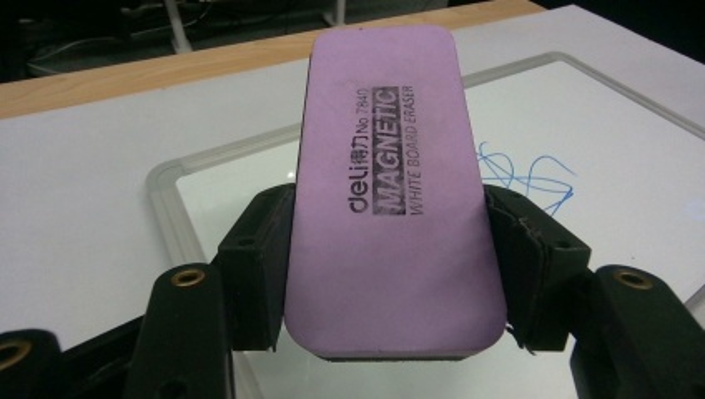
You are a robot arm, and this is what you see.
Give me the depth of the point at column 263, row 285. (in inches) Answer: 2.7 inches
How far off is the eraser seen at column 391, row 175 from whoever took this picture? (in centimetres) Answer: 9.2 centimetres
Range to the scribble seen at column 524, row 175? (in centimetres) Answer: 27.2 centimetres
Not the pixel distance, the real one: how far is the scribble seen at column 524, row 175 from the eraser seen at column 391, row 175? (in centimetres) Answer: 21.8 centimetres
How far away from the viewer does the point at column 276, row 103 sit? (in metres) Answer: 0.319 metres
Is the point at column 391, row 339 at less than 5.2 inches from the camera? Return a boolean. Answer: True
